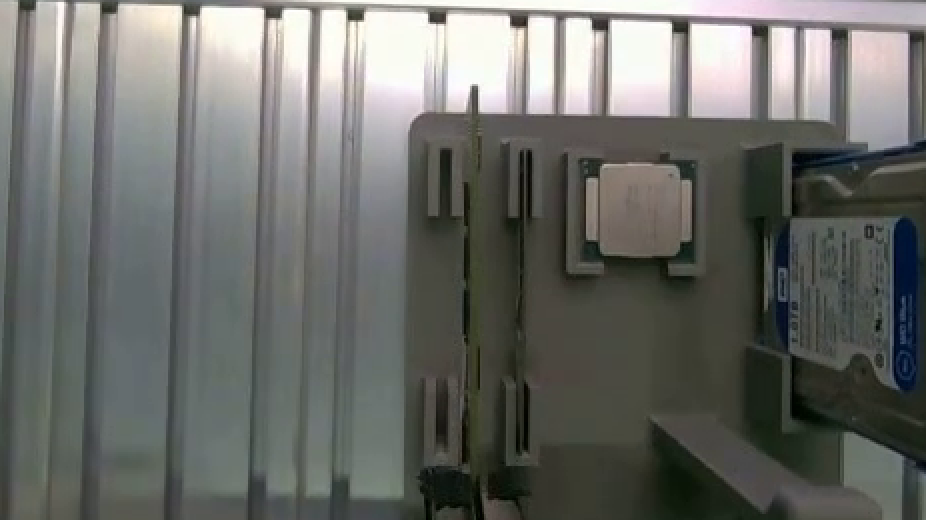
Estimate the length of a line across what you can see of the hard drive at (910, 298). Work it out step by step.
Real size: about 10.2 cm
Edges: (910, 149), (910, 457)
Apparent size = 457 - 149 = 308 px
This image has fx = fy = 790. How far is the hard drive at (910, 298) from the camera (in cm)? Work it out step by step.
Distance = focal length * real size / apparent size = 790 * 10.2 / 308 = 26.2 cm
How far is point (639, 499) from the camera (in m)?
0.368
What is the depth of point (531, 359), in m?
0.368
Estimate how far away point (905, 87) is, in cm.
38.8
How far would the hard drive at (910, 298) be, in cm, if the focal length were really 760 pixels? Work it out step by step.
Distance = focal length * real size / apparent size = 760 * 10.2 / 308 = 25.2 cm
